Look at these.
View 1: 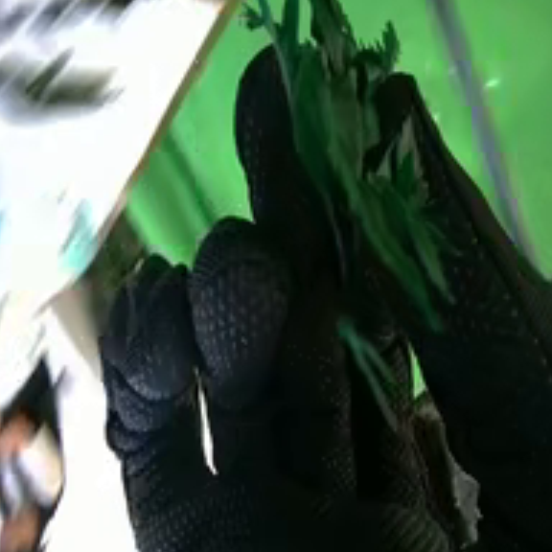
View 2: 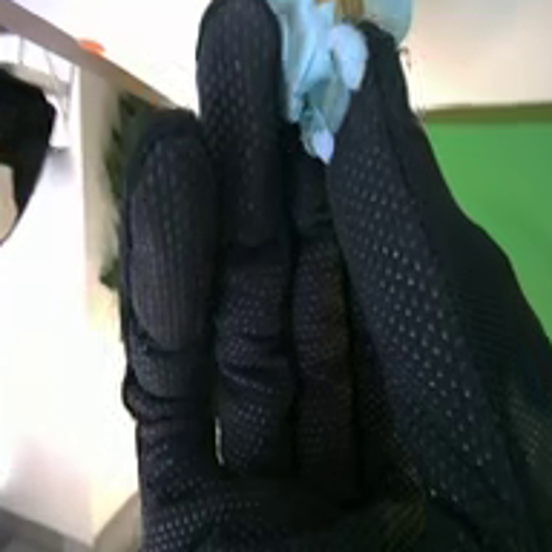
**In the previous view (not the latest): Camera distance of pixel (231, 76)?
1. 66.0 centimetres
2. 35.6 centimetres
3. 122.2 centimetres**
3

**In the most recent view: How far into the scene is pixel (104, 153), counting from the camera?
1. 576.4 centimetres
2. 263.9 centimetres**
2

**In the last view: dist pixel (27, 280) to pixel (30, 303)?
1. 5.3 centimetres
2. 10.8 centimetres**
2

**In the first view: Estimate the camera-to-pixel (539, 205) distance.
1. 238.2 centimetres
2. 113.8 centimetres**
2

